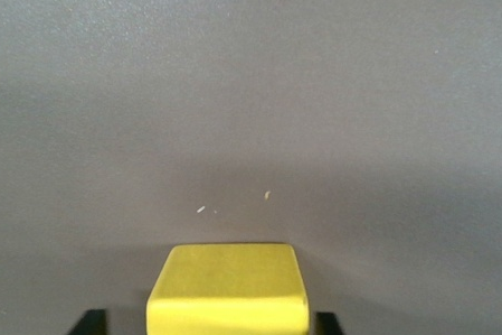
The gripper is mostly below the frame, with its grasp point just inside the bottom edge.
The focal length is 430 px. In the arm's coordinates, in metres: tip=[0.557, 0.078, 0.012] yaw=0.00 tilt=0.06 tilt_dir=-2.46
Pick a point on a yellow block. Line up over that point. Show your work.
Yellow block: at (228, 332)
Going straight down, the gripper lands at: (214, 329)
Error right in the image: about 0.008 m
Error up in the image: about 0.019 m
Image right, in the arm's axes = (cos(yaw), sin(yaw)) = (cos(0.00), sin(0.00)) = (1.000, 0.000)
Image up, in the arm's axes = (-sin(yaw), cos(yaw)) = (0.000, 1.000)
Move = error right * image right + error up * image up = 0.008 * (1.000, 0.000) + 0.019 * (0.000, 1.000) = (0.008, 0.019) m
New position = tip + move = (0.557, 0.078) + (0.008, 0.019) = (0.565, 0.097) m
Distance to move = sqrt(0.008^2 + 0.019^2) = 0.021 m
Lined up before moving (within 0.02 m)? 0.021 >= 0.02, so no
